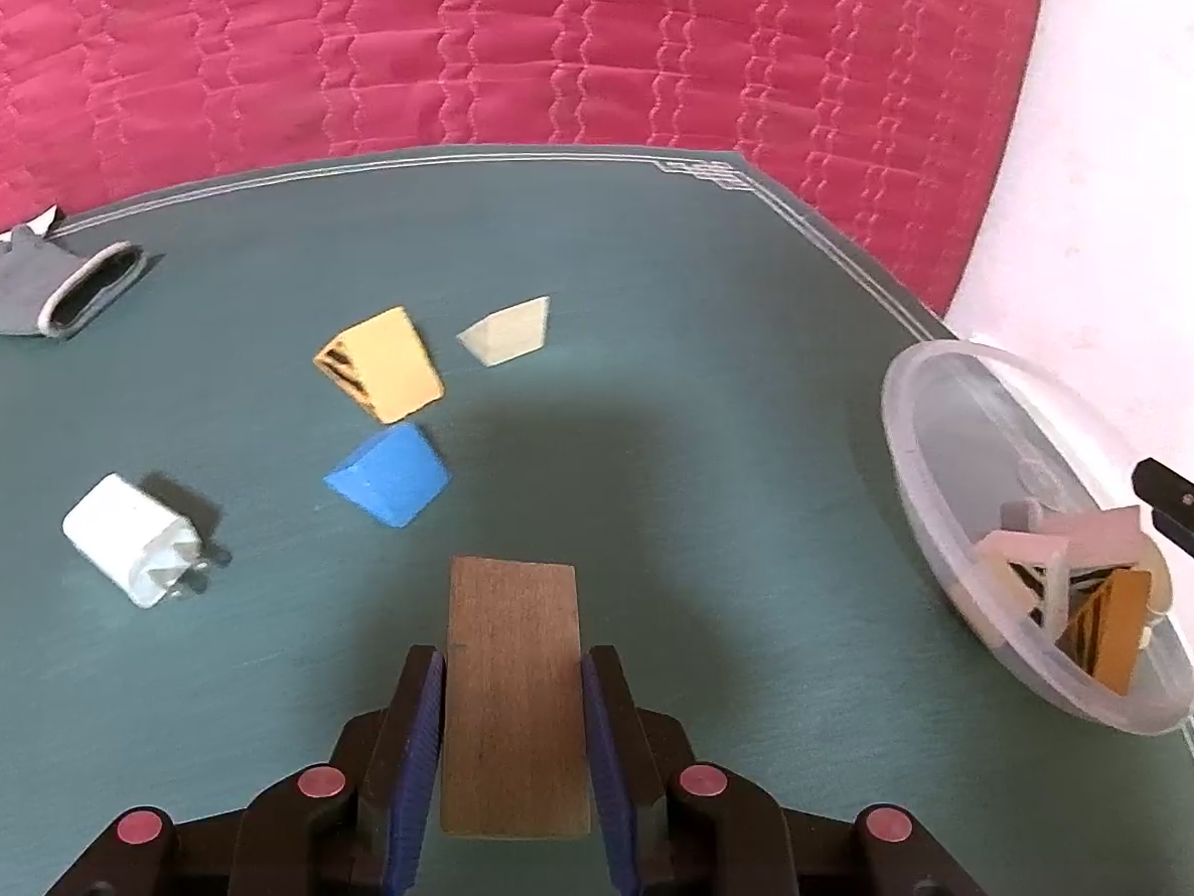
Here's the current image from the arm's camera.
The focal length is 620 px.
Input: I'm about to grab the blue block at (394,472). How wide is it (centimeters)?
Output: 3.2 cm
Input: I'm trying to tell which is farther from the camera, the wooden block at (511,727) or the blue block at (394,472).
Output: the blue block
